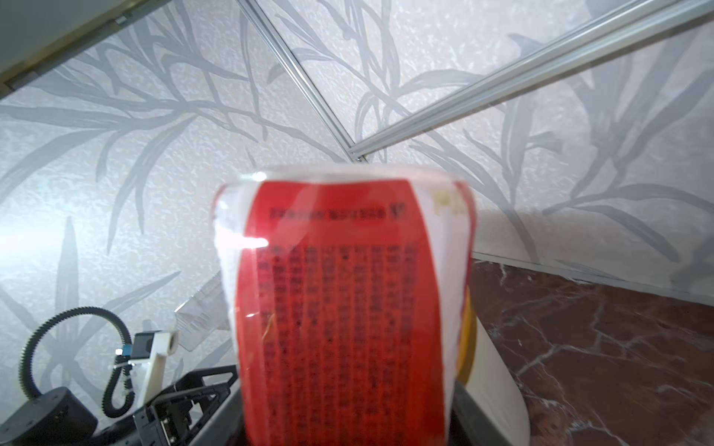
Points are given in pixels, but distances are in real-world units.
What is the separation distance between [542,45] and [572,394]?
1.491ft

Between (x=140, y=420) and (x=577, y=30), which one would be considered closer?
(x=577, y=30)

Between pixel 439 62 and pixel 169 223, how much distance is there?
692mm

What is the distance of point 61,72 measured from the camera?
542 millimetres

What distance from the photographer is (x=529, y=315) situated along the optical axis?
19.07 inches

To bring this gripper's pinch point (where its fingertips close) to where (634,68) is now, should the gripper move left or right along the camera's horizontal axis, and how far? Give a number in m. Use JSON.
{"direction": "right", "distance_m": 0.312}

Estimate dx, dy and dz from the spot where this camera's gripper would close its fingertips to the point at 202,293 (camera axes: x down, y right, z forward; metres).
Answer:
(0.122, -0.386, 0.576)

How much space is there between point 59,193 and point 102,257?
15.3cm

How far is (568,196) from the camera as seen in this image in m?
0.42

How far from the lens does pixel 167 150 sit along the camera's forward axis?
0.63 meters

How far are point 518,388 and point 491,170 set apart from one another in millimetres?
361

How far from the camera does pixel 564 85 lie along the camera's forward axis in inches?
12.77

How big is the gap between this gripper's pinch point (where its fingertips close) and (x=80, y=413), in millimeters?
402

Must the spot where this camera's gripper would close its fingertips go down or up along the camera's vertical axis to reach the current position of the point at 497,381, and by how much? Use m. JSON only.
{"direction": "down", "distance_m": 0.141}

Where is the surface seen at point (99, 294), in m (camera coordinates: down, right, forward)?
(0.155, -0.587, 0.593)

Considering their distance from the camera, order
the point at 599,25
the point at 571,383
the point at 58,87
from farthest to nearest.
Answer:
the point at 58,87
the point at 571,383
the point at 599,25

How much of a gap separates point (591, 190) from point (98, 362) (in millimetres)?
1059

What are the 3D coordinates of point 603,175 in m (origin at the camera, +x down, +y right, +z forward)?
(-0.066, 0.369, 0.361)

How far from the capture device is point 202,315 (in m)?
0.65

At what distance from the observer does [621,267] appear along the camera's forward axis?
0.43m

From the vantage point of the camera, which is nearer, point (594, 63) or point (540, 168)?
point (594, 63)

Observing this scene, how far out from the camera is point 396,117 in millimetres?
584

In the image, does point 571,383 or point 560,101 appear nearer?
point 560,101

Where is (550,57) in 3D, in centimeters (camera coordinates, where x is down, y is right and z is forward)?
(-17.8, 23.1, 28.5)

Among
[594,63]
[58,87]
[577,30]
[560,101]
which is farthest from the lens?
[58,87]

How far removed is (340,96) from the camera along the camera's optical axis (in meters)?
0.68

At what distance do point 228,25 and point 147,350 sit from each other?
0.73 m
